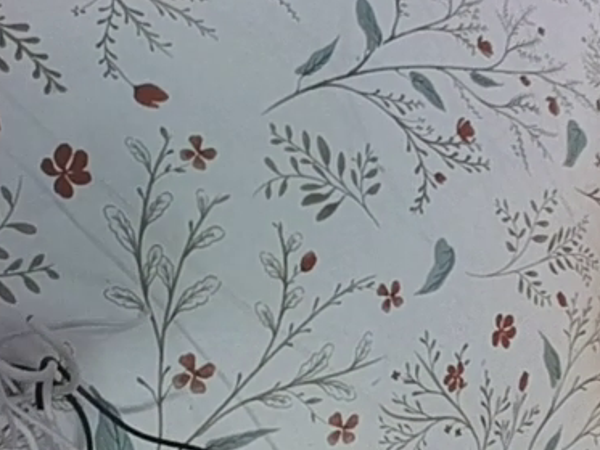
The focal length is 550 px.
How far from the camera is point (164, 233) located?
178 millimetres

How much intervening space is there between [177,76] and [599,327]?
0.26m

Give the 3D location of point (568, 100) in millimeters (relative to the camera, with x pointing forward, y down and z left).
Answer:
(290, -70, -158)

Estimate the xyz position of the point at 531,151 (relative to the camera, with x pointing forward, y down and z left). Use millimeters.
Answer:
(266, -37, -120)

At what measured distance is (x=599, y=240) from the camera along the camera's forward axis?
286 millimetres

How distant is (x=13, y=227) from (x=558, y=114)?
0.28 meters

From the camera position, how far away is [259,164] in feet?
0.64

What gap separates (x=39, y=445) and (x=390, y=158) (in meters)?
0.17

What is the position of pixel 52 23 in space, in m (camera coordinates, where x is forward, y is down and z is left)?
(0.168, -0.071, 0.085)

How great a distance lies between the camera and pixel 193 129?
7.37 inches

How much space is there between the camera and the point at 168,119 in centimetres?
18.3

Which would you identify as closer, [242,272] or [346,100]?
[242,272]

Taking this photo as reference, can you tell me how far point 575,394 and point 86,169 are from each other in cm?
26.1

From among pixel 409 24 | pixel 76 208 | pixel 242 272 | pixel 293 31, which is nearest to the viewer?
pixel 76 208

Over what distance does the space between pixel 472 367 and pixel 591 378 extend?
0.10 m

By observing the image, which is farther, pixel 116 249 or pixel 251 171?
pixel 251 171

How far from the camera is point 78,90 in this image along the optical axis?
6.69 inches

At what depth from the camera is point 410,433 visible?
0.21 meters

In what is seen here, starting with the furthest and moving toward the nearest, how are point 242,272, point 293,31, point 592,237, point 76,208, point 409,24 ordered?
point 592,237 > point 409,24 > point 293,31 > point 242,272 > point 76,208

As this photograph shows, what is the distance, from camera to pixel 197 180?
185 mm

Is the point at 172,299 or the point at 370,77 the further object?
the point at 370,77

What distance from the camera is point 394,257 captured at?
217 mm

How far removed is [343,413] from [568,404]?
0.466 feet
